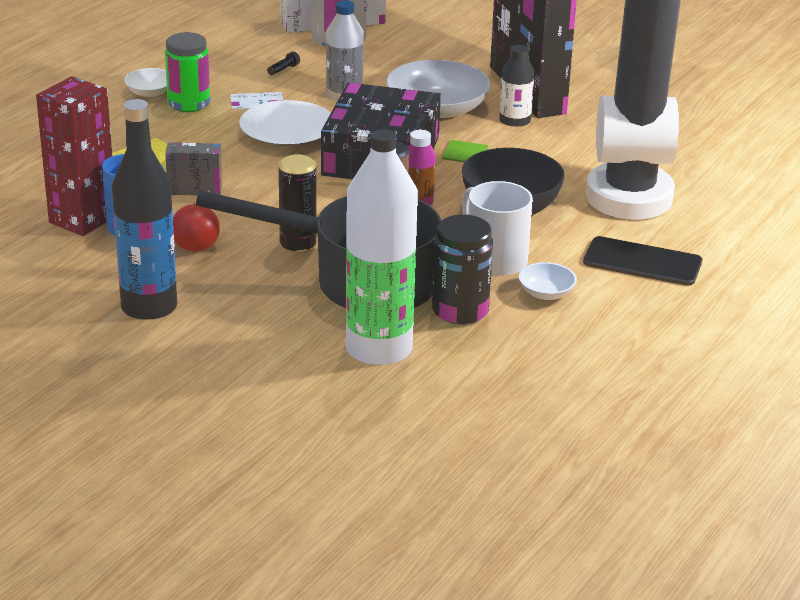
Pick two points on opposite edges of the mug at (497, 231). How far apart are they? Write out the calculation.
Actual size: about 13.5 cm
Edges: (497, 181), (497, 275)
Size in pixels = 275 - 181 = 94 px
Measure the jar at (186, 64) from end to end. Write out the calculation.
Actual size: about 12.7 cm
Edges: (185, 32), (189, 111)
Size in pixels = sqrt((189 - 185)^2 + (111 - 32)^2) = 79 px
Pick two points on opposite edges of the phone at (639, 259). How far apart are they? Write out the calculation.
Actual size: about 15.9 cm
Edges: (588, 249), (698, 271)
Size in pixels = sqrt((698 - 588)^2 + (271 - 249)^2) = 112 px
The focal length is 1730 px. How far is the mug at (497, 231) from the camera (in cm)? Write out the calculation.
Depth = focal length * actual size / size in pixels = 1730 * 13.5 / 94 = 248.5 cm
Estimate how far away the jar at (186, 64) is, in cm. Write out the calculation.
Depth = focal length * actual size / size in pixels = 1730 * 12.7 / 79 = 278.1 cm
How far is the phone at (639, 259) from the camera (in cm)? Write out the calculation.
Depth = focal length * actual size / size in pixels = 1730 * 15.9 / 112 = 245.6 cm
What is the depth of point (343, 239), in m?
2.448
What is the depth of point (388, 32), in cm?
311.1
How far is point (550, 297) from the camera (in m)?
2.360
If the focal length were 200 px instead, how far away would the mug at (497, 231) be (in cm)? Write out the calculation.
Depth = focal length * actual size / size in pixels = 200 * 13.5 / 94 = 28.7 cm
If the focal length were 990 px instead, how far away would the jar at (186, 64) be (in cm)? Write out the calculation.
Depth = focal length * actual size / size in pixels = 990 * 12.7 / 79 = 159.2 cm
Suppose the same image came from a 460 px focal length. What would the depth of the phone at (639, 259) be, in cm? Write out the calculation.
Depth = focal length * actual size / size in pixels = 460 * 15.9 / 112 = 65.3 cm
